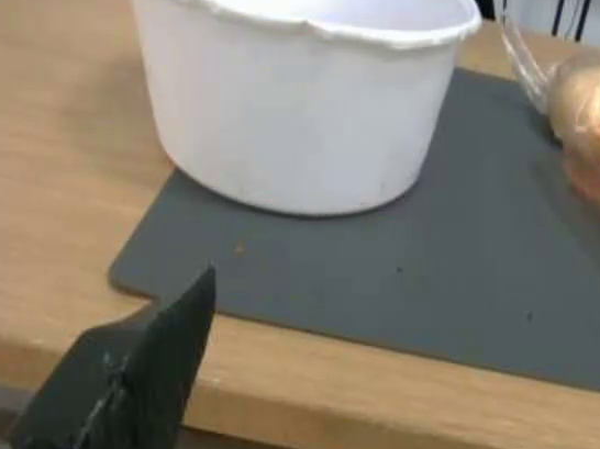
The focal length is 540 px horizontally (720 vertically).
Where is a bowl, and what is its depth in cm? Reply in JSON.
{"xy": [290, 73], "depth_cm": 27.7}
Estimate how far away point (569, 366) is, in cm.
28.0
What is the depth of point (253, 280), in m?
0.284
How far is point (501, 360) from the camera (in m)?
0.273
